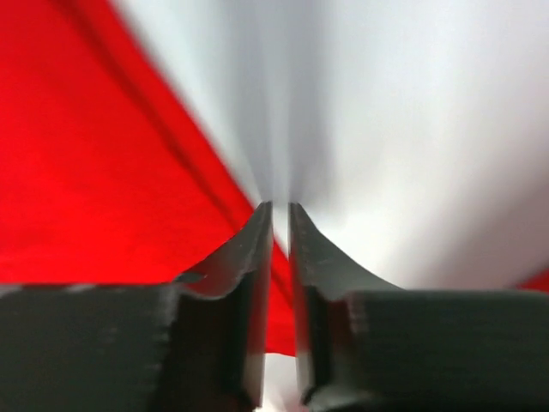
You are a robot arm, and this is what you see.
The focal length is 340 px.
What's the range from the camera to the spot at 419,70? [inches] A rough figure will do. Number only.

6

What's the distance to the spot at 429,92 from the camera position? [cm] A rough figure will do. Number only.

15

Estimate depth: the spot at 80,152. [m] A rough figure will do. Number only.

0.18

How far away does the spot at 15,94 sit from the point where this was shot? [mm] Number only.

165

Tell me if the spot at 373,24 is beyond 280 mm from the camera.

Nope

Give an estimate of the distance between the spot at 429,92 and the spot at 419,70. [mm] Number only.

11

